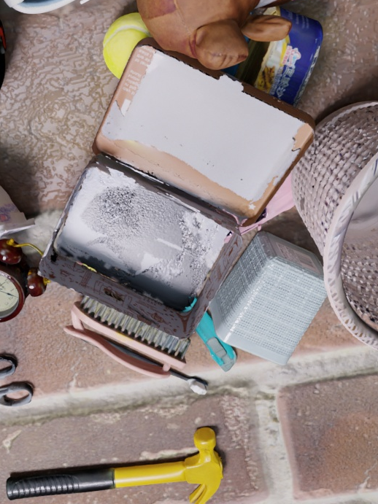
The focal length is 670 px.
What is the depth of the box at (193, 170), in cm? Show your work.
Opposite edges: (229, 76), (118, 311)
Physical size parallel to the image plane ≈ 25.4 cm
Size in the image = √((229 − 118)² + (311 − 76)²) = 260 px
Depth = focal length × physical size ÷ size in the image = 670 × 25.4 ÷ 260 = 65.5 cm
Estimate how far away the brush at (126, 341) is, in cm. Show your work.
Opposite edges: (71, 316), (185, 365)
Physical size parallel to the image plane ≈ 14.6 cm
Size in the image = √((185 − 71)² + (365 − 316)²) = 124 px
Depth = focal length × physical size ÷ size in the image = 670 × 14.6 ÷ 124 = 78.9 cm
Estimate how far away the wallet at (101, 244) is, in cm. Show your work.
Opposite edges: (130, 193), (131, 285)
Physical size parallel to the image plane ≈ 10.4 cm
Size in the image = √((131 − 130)² + (285 − 193)²) = 92 px
Depth = focal length × physical size ÷ size in the image = 670 × 10.4 ÷ 92 = 75.7 cm
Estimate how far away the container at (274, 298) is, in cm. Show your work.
Opposite edges: (300, 247), (239, 349)
Physical size parallel to the image plane ≈ 13.2 cm
Size in the image = √((300 − 239)² + (349 − 247)²) = 119 px
Depth = focal length × physical size ÷ size in the image = 670 × 13.2 ÷ 119 = 74.3 cm
